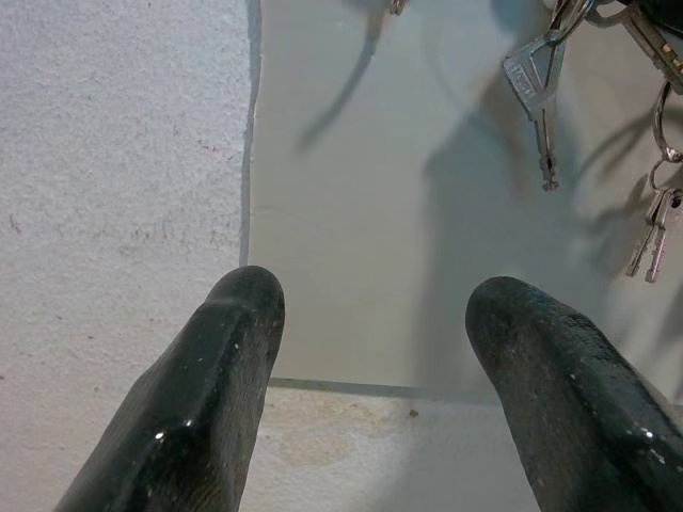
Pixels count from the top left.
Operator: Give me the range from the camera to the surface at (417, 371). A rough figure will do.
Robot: 23 cm.
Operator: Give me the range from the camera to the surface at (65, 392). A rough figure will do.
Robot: 23 cm.
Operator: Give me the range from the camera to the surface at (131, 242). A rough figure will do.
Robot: 20 cm.
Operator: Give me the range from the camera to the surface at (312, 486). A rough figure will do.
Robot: 26 cm.
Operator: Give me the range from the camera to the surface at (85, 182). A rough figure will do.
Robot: 19 cm.
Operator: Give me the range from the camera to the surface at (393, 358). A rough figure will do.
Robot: 22 cm.
